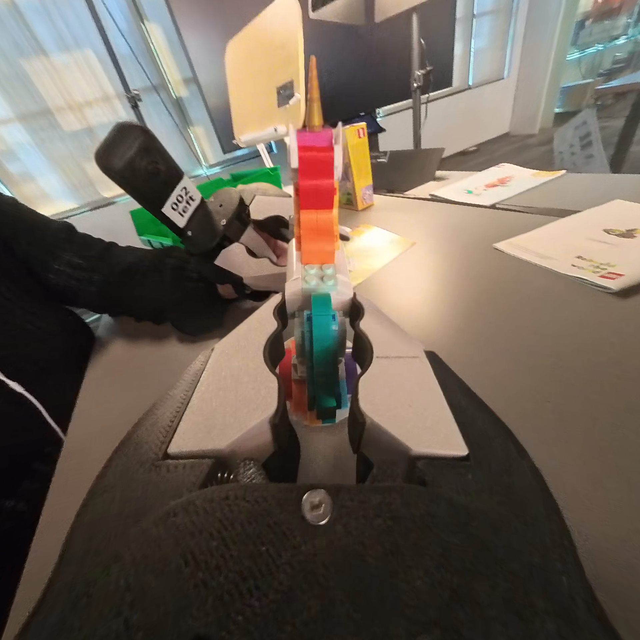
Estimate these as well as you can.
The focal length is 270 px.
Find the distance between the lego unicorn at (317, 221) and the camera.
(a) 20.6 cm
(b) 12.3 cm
b

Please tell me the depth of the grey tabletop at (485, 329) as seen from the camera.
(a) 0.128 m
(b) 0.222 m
b

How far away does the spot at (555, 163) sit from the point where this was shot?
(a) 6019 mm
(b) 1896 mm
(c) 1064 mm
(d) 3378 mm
b

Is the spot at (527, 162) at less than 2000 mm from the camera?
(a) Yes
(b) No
b

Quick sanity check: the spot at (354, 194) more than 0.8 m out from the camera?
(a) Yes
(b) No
b

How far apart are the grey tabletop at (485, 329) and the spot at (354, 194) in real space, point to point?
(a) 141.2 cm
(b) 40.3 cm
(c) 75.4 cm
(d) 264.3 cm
b

